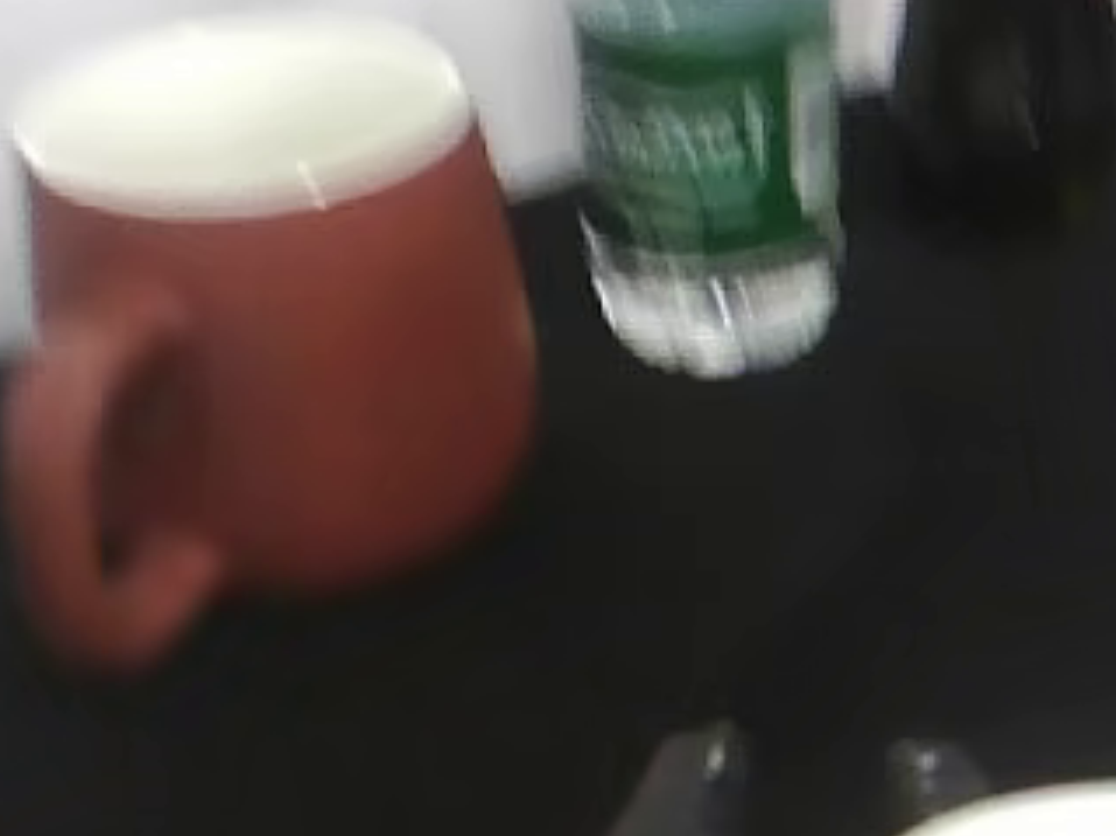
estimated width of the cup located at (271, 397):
0.090 metres
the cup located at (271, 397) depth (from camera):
0.277 metres
